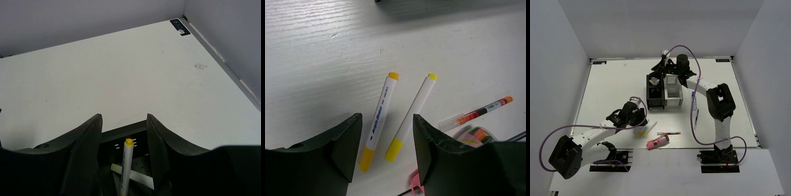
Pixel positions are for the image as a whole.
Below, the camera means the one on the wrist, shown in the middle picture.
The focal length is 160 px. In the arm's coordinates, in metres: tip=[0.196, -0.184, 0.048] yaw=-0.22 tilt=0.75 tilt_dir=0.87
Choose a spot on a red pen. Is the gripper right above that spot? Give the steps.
Red pen: at (480, 111)
Where the gripper would land: (374, 107)
Error right in the picture ≈ 0.165 m
Error up in the picture ≈ -0.023 m
Picture right, in the arm's axes = (cos(yaw), sin(yaw)) = (cos(-0.22), sin(-0.22)) = (0.976, -0.218)
Picture up, in the arm's axes = (-sin(yaw), cos(yaw)) = (0.218, 0.976)
Move = error right · picture right + error up · picture up = 0.165 · (0.976, -0.218) + (-0.023) · (0.218, 0.976) = (0.156, -0.058) m
Target = tip + move = (0.196, -0.184) + (0.156, -0.058) = (0.352, -0.242) m
Length of the move = √(0.156² + (-0.058)²) = 0.166 m
Lined up (within 0.02 m)? 0.166 ≥ 0.02, so no
